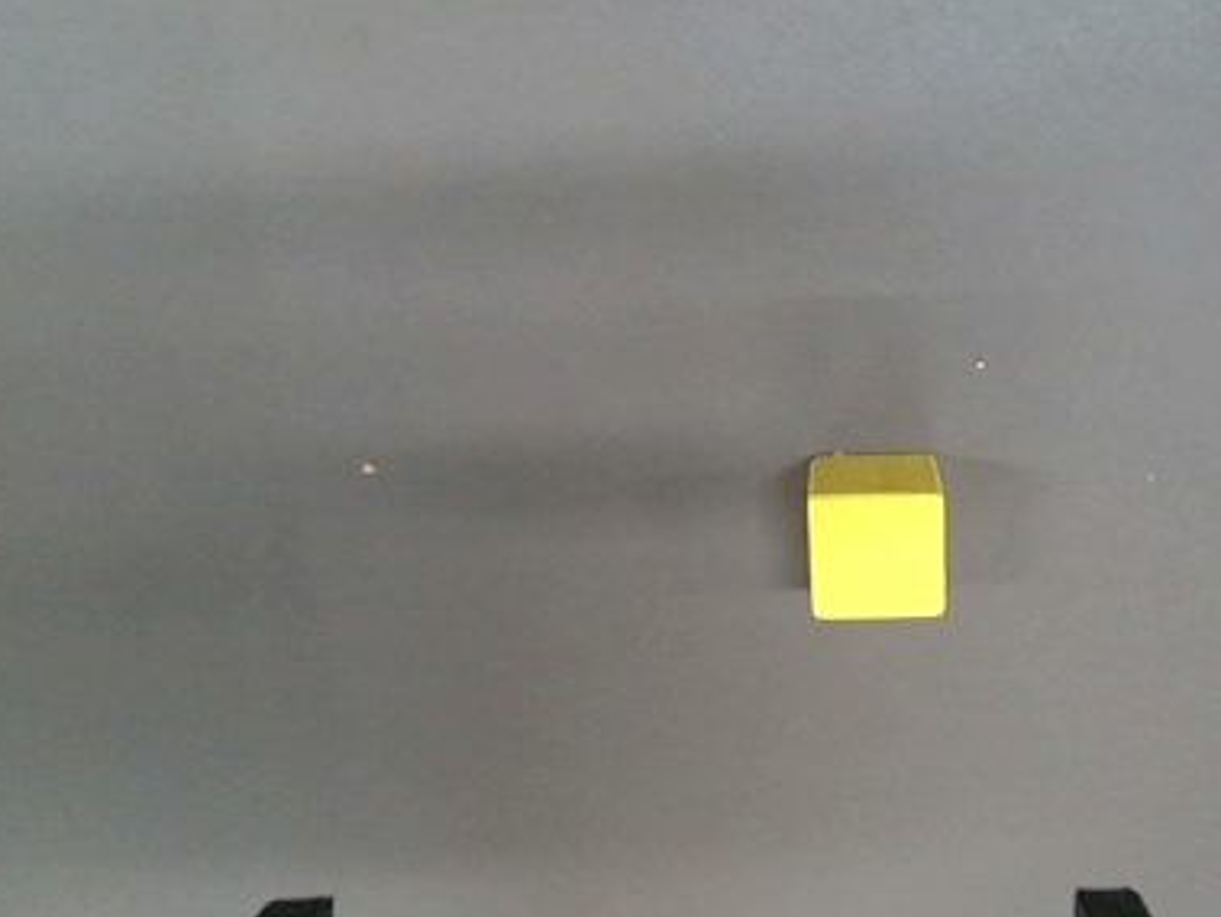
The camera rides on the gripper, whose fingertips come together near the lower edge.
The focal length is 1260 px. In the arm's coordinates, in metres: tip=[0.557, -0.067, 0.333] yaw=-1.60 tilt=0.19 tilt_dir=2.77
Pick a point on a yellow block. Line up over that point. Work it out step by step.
Yellow block: pixel (880, 505)
Going straight down, the gripper lands at: (809, 360)
Error right in the picture ≈ 0.027 m
Error up in the picture ≈ -0.042 m
Picture right, in the arm's axes = (cos(yaw), sin(yaw)) = (cos(-1.60), sin(-1.60)) = (-0.029, -1.000)
Picture up, in the arm's axes = (-sin(yaw), cos(yaw)) = (1.000, -0.029)
Move = error right * picture right + error up * picture up = 0.027 * (-0.029, -1.000) + (-0.042) * (1.000, -0.029) = (-0.043, -0.026) m
Target = tip + move = (0.557, -0.067) + (-0.043, -0.026) = (0.514, -0.093) m
Length of the move = sqrt((-0.043)^2 + (-0.026)^2) = 0.050 m
Lined up before moving (within 0.02 m)? 0.050 >= 0.02, so no
